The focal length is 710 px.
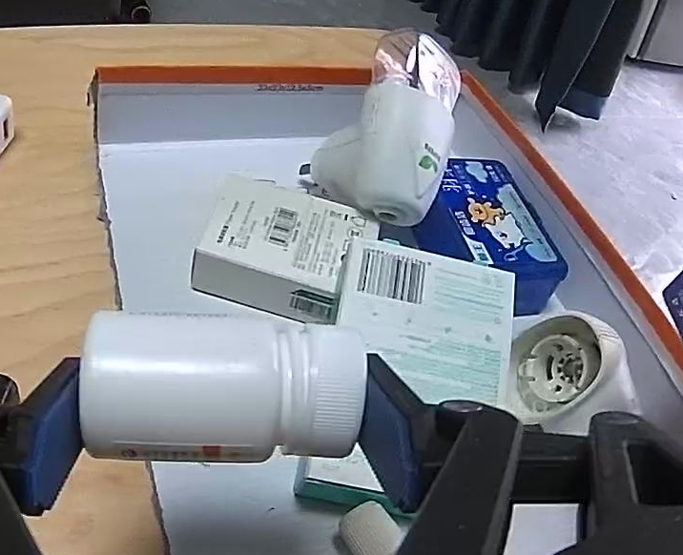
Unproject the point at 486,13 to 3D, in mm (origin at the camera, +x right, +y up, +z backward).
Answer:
(322, 545, -1416)

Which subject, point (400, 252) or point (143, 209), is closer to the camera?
point (400, 252)

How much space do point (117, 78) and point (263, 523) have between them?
0.239m

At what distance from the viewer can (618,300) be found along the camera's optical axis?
33.5 centimetres

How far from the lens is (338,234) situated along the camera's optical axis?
32.8 cm

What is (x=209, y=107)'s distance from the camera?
0.385m

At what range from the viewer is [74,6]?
1254mm

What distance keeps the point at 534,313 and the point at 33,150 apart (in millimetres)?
284

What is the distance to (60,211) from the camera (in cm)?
33.7

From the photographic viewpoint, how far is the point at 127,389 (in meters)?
0.128

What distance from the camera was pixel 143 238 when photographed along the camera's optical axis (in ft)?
1.098

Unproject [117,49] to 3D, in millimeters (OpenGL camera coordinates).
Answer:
(-154, 159, -462)

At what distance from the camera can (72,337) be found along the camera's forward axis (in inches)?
11.25

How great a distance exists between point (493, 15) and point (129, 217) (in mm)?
1252

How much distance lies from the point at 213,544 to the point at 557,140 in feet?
4.025

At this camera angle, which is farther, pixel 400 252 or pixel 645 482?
pixel 400 252

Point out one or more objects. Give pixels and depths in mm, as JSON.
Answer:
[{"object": "white bottle", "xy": [215, 384], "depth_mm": 132}]

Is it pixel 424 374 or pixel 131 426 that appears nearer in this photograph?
pixel 131 426
